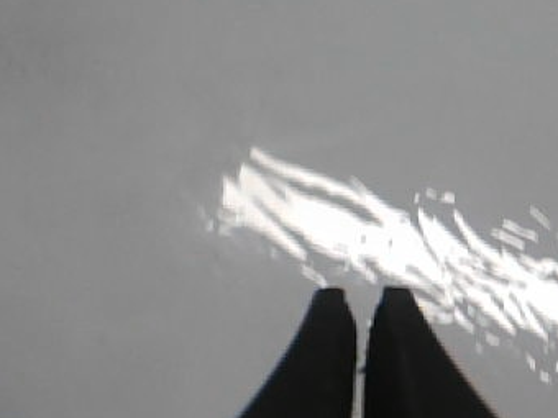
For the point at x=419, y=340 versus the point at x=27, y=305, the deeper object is the point at x=27, y=305.
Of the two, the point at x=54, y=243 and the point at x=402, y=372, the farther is the point at x=54, y=243.
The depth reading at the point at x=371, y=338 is 4 inches.
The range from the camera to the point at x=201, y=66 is 11 inches.
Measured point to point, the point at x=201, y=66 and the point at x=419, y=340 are 8 inches apart.
